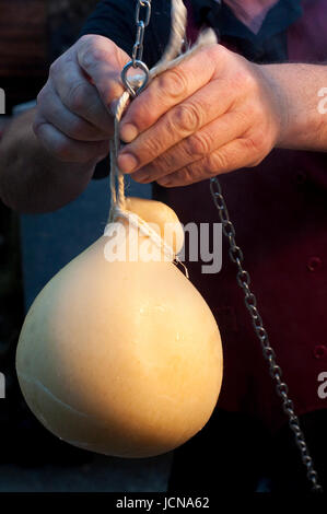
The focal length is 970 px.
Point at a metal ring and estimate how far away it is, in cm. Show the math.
Position in the image: (127, 81)
Edge pixels: (132, 95), (137, 60)
Apparent size = √((137 − 132)² + (95 − 60)²) = 35 px
Actual size ≈ 2.7 cm
Depth = focal length × actual size / apparent size = 970 × 2.7 / 35 = 74.8 cm
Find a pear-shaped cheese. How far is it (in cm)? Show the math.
Position in the image: (119, 355)
Edge pixels: (62, 270), (180, 443)
Apparent size = √((180 − 62)² + (443 − 270)²) = 209 px
Actual size ≈ 16.3 cm
Depth = focal length × actual size / apparent size = 970 × 16.3 / 209 = 75.7 cm
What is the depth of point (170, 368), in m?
0.74
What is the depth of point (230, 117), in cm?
73.9
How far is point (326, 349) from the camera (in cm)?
95.5
